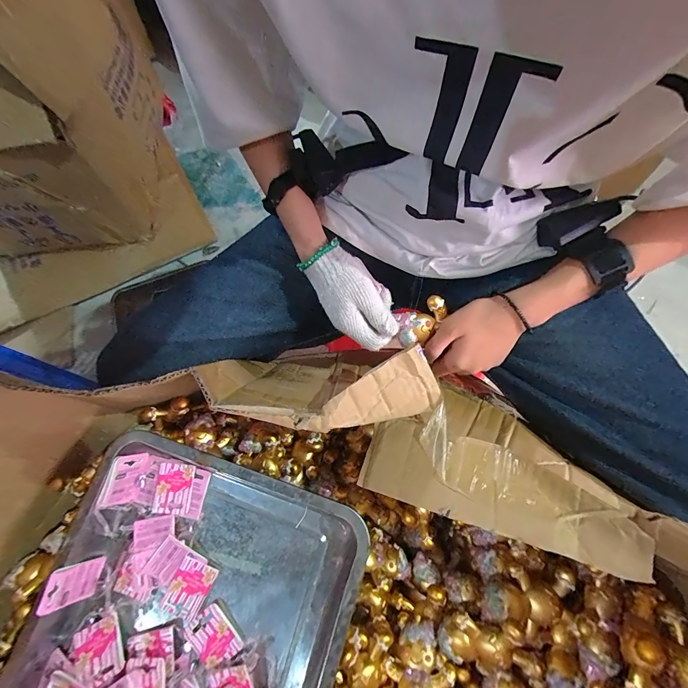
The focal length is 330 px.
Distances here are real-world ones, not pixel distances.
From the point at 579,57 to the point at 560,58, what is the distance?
0.41 inches

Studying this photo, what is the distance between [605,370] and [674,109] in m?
0.233

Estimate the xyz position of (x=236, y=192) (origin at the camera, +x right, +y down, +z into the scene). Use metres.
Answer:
(-0.387, -0.546, 1.203)

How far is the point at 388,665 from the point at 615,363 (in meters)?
0.431

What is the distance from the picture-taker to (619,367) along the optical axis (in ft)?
1.121

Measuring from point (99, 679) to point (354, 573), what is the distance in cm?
31.2

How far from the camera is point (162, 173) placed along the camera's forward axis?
1105 mm

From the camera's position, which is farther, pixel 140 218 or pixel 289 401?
pixel 140 218

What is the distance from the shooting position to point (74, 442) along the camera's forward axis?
1.500 feet

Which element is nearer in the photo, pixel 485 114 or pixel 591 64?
pixel 591 64

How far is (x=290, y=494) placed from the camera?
38.3 cm

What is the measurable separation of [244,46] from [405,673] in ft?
2.145

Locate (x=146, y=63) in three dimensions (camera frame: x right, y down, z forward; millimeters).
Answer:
(-667, -949, 1130)

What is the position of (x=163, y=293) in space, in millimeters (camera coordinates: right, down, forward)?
(-528, -147, 980)

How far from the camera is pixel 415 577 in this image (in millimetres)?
465

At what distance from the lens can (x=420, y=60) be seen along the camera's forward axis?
23.5 cm

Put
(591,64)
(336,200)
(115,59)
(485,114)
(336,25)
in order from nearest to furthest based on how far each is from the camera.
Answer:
(591,64)
(336,25)
(485,114)
(336,200)
(115,59)

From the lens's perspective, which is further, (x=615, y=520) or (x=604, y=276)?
(x=604, y=276)

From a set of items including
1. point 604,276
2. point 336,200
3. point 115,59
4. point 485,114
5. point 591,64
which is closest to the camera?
point 591,64

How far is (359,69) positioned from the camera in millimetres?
244

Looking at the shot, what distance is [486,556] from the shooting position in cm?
42.1

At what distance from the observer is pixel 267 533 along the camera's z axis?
0.418 m

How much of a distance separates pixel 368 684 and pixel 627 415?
16.00 inches
